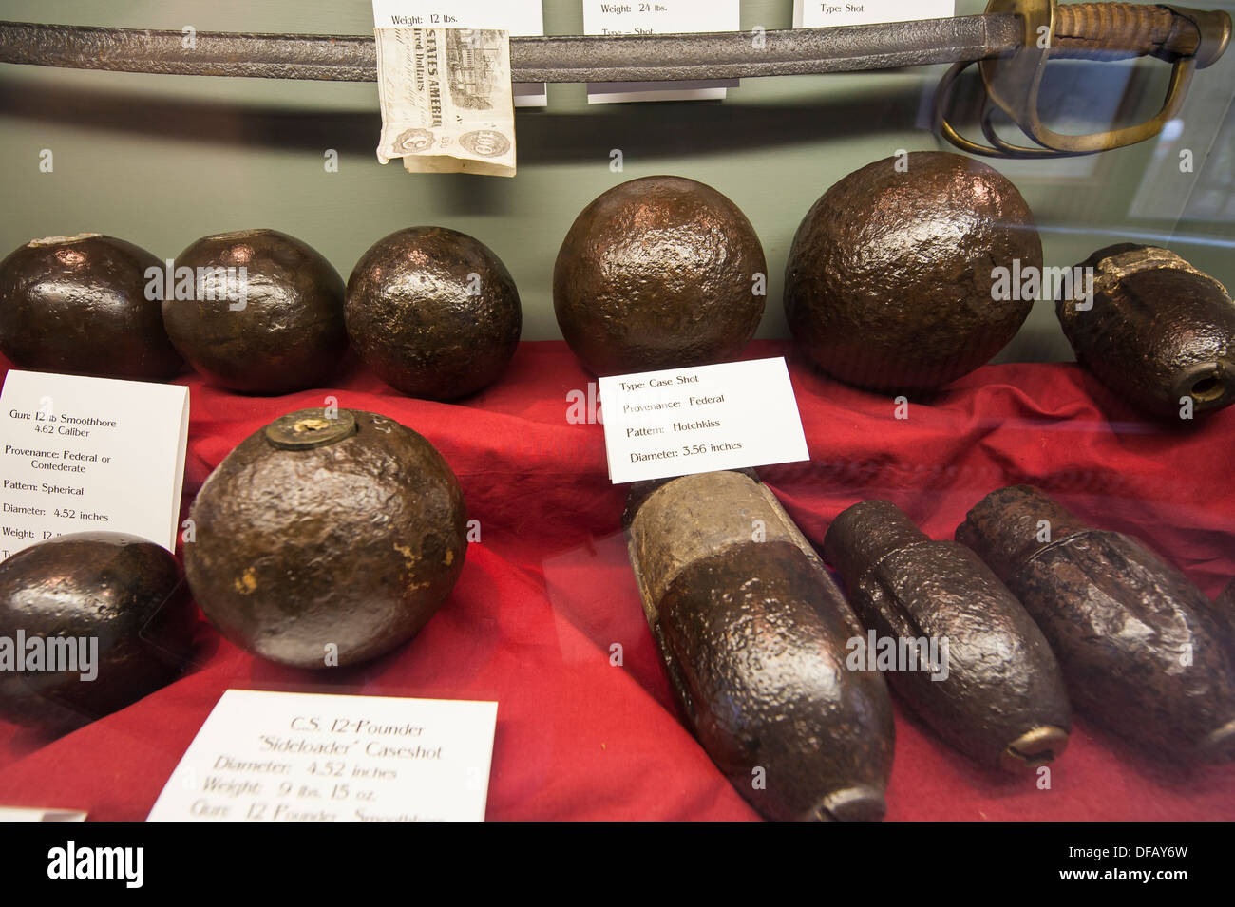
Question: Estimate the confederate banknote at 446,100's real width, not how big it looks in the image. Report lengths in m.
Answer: 0.094

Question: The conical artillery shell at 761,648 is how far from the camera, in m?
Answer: 0.294

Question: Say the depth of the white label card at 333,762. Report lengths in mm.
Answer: 289

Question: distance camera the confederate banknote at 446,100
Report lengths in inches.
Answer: 18.1

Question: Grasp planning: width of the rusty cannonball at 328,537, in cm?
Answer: 11.8

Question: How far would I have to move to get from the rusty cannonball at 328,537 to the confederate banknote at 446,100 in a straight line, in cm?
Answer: 30.1

